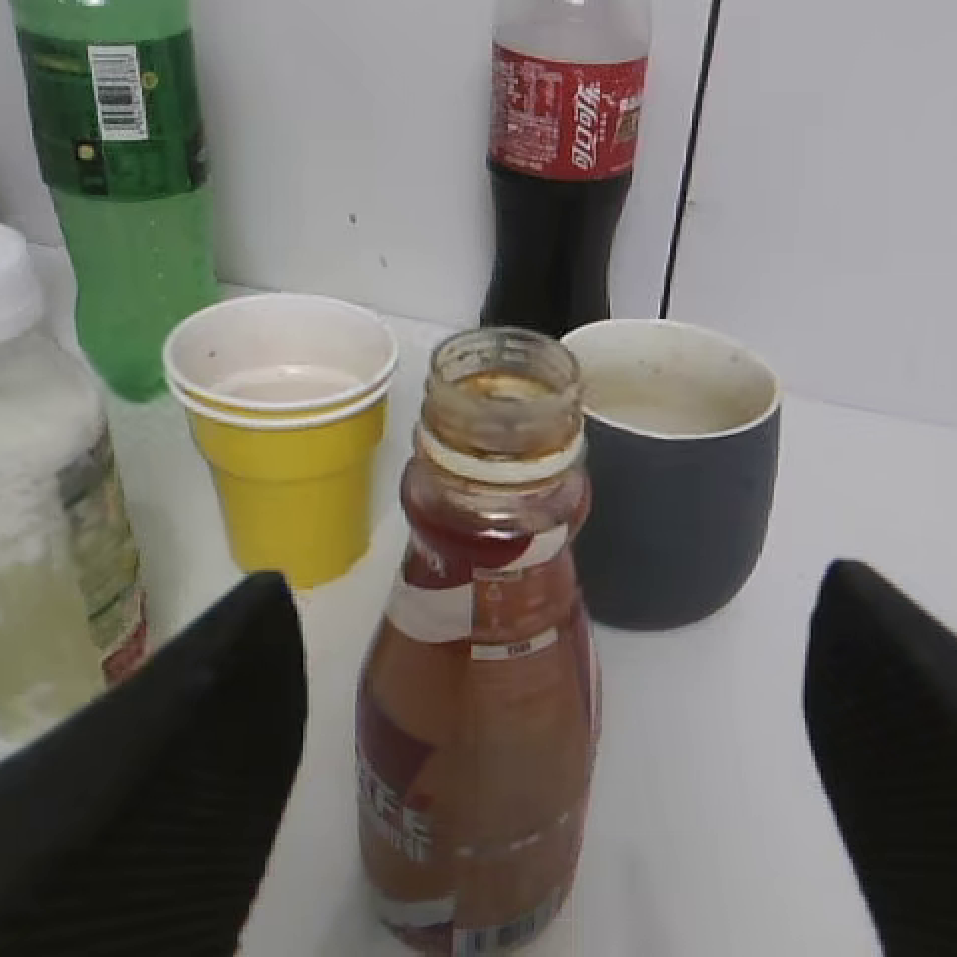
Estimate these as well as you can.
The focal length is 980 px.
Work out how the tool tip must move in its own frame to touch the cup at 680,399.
The hand-frame displacement from the fingertips to the cup at 680,399 is 4.7cm right, 6.0cm down and 23.1cm forward.
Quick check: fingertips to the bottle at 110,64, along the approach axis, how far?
The bottle at 110,64: 26.6cm.
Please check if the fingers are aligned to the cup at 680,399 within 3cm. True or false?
False
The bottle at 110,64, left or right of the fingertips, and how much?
My estimate is 15.0cm left.
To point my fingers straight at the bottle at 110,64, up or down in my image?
Shift up, then it points at the bottle at 110,64.
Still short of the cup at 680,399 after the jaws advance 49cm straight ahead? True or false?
False
